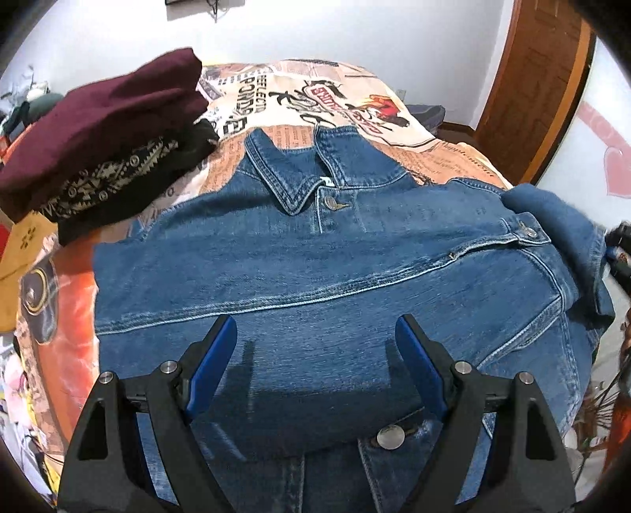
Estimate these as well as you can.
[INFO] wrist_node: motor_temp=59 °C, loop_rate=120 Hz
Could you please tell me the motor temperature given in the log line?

59 °C

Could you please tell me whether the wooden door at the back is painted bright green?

No, it's brown.

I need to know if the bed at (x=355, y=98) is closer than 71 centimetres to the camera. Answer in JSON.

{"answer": true}

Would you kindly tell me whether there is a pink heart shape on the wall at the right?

Yes, there is a pink heart shape on the wall at the right.

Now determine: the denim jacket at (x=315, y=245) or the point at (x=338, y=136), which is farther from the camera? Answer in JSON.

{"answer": "point at (x=338, y=136)"}

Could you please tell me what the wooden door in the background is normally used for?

Entering or leaving a room

